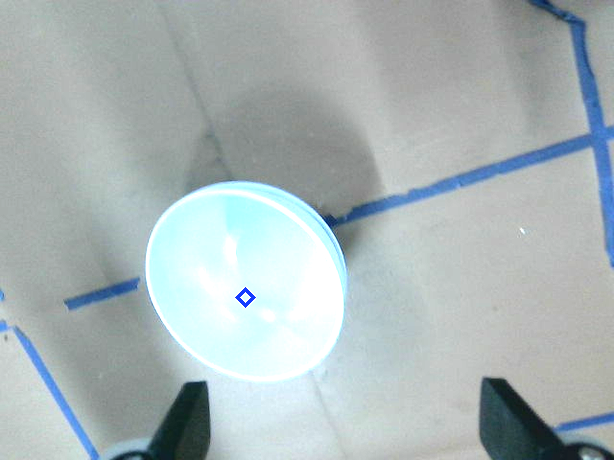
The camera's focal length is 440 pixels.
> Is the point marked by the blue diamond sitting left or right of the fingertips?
In this image, the point marked by the blue diamond sits on the gripper's left.
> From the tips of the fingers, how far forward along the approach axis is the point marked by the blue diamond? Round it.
Moving straight along its axis, the tool tip reaches the level of the point marked by the blue diamond after 0.18 meters.
